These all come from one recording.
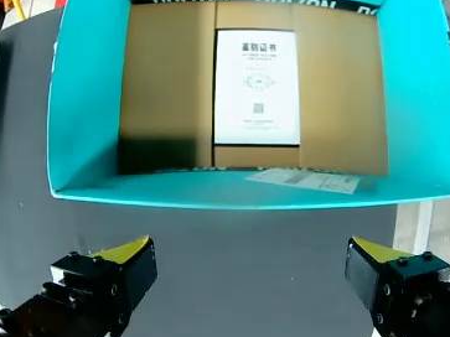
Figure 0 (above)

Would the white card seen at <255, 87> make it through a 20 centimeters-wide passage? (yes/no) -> yes
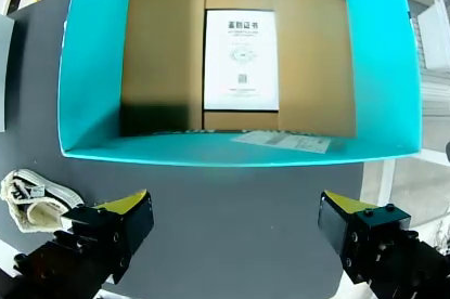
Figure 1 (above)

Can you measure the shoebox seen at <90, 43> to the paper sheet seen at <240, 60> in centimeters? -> 22.1
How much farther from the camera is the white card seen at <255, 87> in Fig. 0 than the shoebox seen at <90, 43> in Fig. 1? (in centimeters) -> 10.6
